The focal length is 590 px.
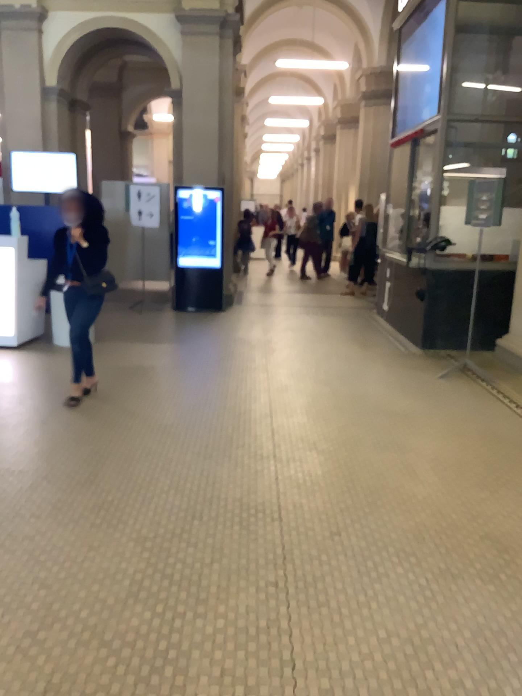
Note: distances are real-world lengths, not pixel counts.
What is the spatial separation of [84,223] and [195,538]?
8.76ft

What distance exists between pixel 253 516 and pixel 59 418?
1866 millimetres

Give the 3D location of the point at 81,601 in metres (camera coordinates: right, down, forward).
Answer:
(-0.68, 1.00, 2.25)

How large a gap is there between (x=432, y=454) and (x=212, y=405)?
1.68 metres

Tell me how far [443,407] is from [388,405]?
16.5 inches

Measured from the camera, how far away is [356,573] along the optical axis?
8.11ft

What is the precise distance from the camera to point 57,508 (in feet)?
9.59

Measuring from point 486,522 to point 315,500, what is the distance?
2.80 ft

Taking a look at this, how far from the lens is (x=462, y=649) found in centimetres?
206

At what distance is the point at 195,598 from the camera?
2.29 meters

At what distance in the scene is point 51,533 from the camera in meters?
2.70

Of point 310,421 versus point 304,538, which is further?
point 310,421

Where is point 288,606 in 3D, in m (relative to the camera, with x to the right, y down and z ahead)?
(0.11, 1.02, 2.26)

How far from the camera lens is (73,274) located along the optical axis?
4.49 m

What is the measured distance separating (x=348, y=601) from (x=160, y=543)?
34.3 inches

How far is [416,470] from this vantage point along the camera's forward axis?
3.47 m

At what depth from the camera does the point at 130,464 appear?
3.45 m

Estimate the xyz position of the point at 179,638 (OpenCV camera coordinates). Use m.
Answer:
(-0.28, 1.06, 2.07)

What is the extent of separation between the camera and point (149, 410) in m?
4.36
